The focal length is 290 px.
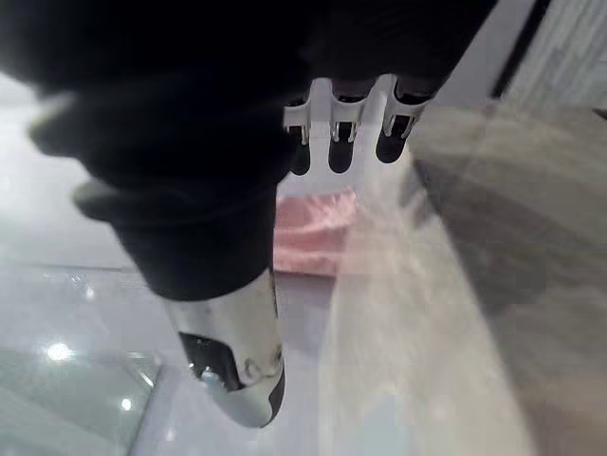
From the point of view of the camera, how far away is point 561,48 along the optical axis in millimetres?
815

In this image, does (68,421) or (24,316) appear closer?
(68,421)

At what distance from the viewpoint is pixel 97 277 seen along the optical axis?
74.0 cm

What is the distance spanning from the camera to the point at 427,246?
0.173m

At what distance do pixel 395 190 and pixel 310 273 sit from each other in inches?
19.83

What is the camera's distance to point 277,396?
0.302 feet

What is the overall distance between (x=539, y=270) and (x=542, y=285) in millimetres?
10

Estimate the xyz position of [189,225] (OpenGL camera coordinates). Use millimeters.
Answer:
(-21, 3, -58)

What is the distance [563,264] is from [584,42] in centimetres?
102.3

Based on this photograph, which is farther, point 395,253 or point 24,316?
point 24,316

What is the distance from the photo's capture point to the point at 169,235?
59mm

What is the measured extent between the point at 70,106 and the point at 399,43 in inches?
2.93

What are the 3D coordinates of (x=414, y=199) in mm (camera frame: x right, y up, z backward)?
(82, 28, -197)

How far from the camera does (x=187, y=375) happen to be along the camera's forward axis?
1.903 feet

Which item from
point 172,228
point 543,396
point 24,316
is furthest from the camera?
point 24,316

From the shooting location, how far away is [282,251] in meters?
0.721

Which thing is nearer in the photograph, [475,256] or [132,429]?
[475,256]

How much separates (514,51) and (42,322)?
1.643 metres

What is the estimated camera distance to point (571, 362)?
0.380 ft

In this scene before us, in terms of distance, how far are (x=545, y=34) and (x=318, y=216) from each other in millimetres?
898

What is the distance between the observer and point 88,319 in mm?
662

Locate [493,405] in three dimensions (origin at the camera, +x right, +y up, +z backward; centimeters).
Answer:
(7.5, -6.2, -10.9)

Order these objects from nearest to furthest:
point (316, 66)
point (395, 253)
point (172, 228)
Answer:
point (172, 228)
point (316, 66)
point (395, 253)
